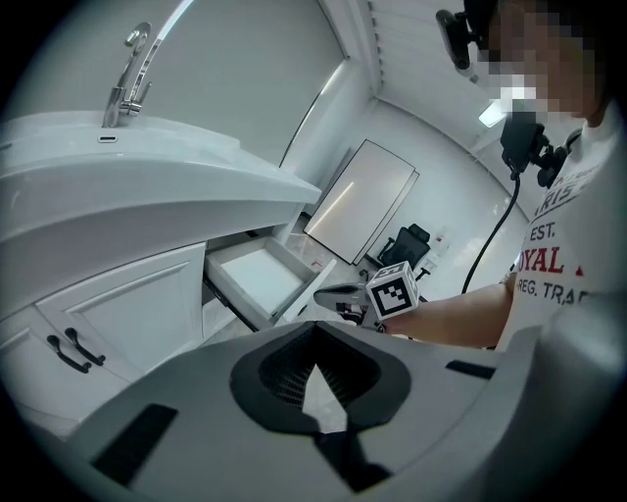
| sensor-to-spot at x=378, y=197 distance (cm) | 209 |
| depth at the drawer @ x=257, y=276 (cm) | 43 |
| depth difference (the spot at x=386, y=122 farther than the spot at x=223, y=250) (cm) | 172 |
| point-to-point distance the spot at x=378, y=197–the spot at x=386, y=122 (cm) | 164 |
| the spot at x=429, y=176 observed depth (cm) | 202 |
